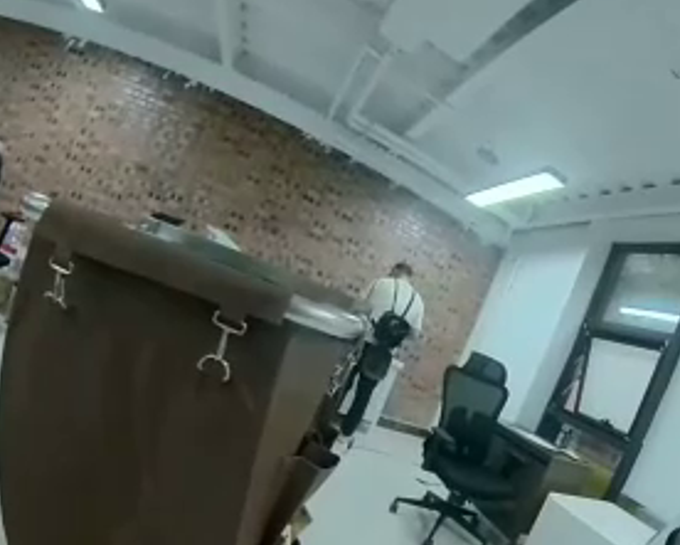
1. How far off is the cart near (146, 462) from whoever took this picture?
0.35 m
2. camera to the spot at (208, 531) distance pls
0.33 m
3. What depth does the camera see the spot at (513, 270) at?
3.63 m
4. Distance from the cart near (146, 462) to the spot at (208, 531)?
0.10 m
